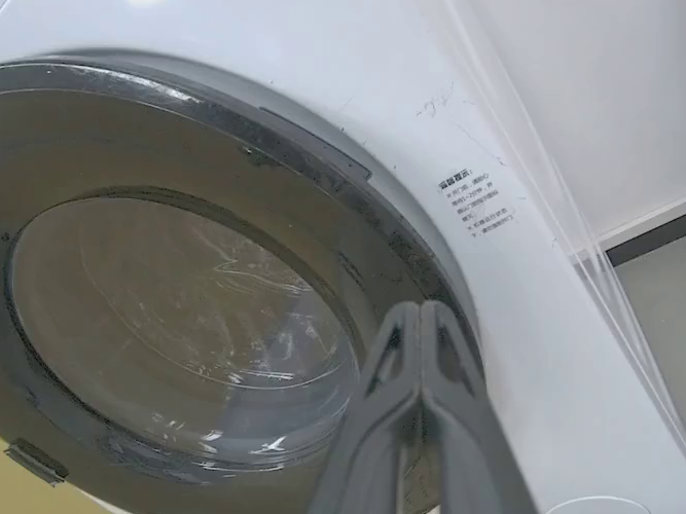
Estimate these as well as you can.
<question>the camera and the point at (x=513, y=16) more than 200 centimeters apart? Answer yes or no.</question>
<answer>no</answer>
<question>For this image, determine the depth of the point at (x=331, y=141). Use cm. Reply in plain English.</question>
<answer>The range from the camera to the point at (x=331, y=141) is 29.3 centimeters.</answer>
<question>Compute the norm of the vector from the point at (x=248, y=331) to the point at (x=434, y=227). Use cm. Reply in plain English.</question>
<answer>The real-world distance between the point at (x=248, y=331) and the point at (x=434, y=227) is approximately 22.4 centimeters.</answer>
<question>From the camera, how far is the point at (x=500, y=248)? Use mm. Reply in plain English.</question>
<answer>The point at (x=500, y=248) is at a depth of 327 millimeters.</answer>
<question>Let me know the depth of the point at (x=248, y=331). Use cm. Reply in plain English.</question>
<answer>The point at (x=248, y=331) has a depth from the camera of 47.2 centimeters.</answer>
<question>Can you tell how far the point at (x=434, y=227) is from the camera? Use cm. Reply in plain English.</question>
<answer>The z-distance from the camera to the point at (x=434, y=227) is 32.4 centimeters.</answer>
